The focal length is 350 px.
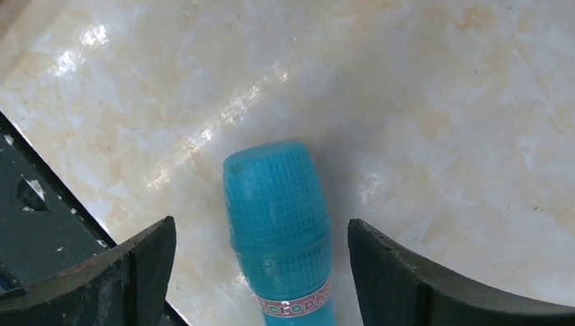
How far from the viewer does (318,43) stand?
0.550ft

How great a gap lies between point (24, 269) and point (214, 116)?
0.14 m

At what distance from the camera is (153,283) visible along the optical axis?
0.379 feet

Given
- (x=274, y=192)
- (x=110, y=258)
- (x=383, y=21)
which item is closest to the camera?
(x=110, y=258)

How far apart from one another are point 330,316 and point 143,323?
0.09m

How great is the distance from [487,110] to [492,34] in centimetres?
3.4

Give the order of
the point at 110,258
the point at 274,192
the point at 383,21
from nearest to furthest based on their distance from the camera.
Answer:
1. the point at 110,258
2. the point at 274,192
3. the point at 383,21

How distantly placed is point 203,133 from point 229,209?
4.8cm

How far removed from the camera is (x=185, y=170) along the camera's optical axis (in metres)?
0.18

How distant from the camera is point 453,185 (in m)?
0.18

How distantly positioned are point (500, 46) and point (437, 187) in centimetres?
7.0

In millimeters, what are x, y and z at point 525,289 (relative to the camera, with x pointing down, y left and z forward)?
(66, -124, 186)

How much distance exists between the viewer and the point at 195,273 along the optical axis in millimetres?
188

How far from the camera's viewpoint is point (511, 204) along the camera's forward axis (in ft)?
0.59

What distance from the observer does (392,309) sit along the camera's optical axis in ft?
0.31

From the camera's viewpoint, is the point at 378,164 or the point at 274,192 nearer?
the point at 274,192

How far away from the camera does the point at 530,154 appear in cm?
17.5

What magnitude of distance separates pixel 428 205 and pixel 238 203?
99 millimetres

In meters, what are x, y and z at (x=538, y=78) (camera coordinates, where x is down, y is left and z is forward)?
(-0.039, -0.116, 0.169)

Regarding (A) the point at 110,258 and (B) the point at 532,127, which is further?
(B) the point at 532,127

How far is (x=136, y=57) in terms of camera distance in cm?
16.9

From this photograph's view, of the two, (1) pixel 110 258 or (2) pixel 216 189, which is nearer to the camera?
(1) pixel 110 258

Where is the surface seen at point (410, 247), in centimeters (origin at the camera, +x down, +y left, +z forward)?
(4.4, -6.3, 18.3)
